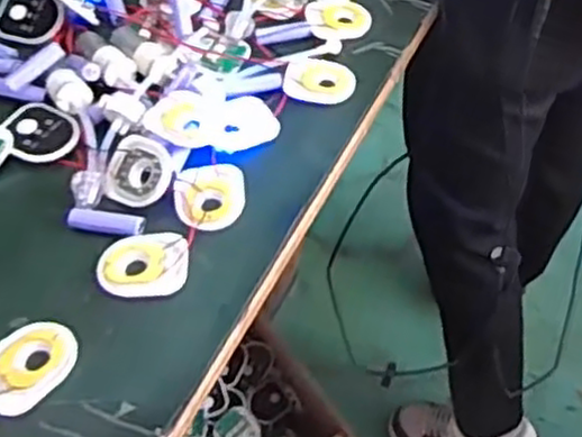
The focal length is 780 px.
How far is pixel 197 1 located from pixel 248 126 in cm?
15.1

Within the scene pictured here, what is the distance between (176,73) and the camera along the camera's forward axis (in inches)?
25.87

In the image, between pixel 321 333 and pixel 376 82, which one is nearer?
pixel 376 82

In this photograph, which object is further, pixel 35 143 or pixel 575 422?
pixel 575 422

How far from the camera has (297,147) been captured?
61.6 centimetres

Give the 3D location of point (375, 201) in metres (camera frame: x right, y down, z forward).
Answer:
(0.155, -0.031, 1.423)

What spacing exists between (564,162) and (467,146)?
0.272 meters

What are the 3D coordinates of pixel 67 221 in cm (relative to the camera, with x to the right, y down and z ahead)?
(-15.4, 0.1, 57.5)

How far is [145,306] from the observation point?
54.0 cm

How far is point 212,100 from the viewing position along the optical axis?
0.628 metres

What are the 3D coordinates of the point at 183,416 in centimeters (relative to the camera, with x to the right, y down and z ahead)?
(-6.3, 11.7, 49.4)

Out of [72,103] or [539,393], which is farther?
[539,393]

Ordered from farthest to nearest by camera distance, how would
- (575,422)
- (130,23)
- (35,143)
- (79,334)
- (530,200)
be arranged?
(575,422) → (530,200) → (130,23) → (35,143) → (79,334)

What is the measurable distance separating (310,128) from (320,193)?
6.6 cm

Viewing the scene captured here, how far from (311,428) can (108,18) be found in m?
0.596

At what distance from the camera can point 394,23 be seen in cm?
70.5

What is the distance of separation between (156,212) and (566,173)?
66.7cm

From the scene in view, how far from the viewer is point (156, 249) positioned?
558 mm

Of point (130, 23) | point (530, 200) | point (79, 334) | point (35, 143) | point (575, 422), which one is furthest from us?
point (575, 422)

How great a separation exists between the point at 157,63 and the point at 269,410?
0.570 metres

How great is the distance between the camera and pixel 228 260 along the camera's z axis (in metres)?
0.552

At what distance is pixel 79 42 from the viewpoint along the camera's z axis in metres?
0.682

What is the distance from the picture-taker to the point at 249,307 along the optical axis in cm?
53.5
